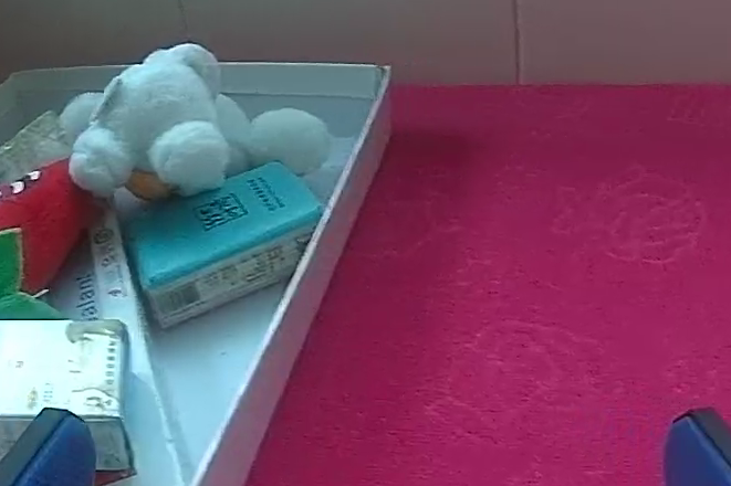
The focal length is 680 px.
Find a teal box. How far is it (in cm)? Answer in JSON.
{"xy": [228, 240], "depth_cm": 24.5}
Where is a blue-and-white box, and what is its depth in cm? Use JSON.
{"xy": [12, 383], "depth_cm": 15.9}
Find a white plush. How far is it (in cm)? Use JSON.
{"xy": [167, 118], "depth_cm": 24.1}
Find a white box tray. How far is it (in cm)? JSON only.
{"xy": [355, 173], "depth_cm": 27.2}
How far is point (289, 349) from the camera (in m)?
0.221
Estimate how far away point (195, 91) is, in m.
0.249
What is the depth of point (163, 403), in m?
0.199
